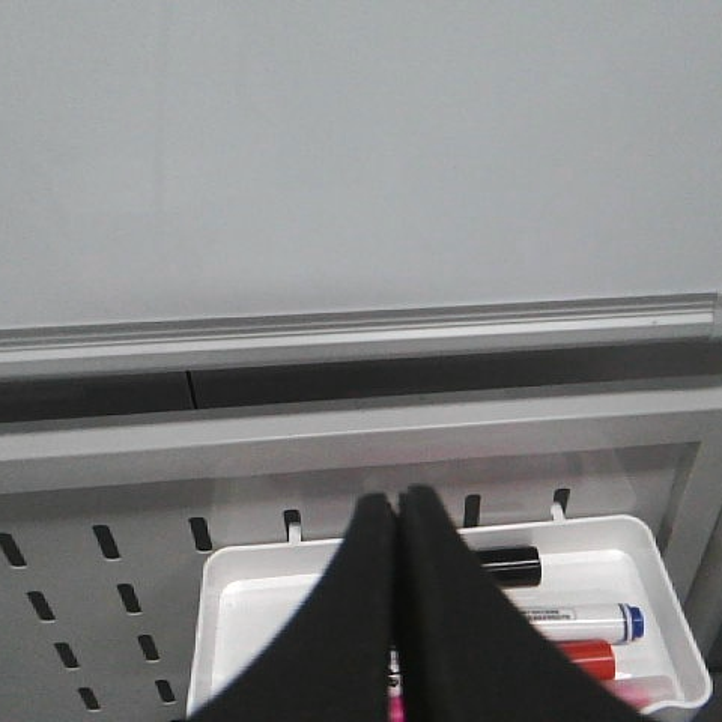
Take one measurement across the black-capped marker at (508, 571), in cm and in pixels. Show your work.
Actual size: about 1.8 cm
Opposite edges: (507, 548), (510, 587)
Size in pixels = sqrt((510 - 507)^2 + (587 - 548)^2) = 39 px
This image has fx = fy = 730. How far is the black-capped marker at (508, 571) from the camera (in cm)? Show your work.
Distance = focal length * actual size / size in pixels = 730 * 1.8 / 39 = 33.7 cm
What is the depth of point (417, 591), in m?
0.086
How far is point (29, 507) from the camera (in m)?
0.316
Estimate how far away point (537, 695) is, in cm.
6.4
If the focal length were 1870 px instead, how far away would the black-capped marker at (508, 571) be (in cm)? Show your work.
Distance = focal length * actual size / size in pixels = 1870 * 1.8 / 39 = 86.3 cm
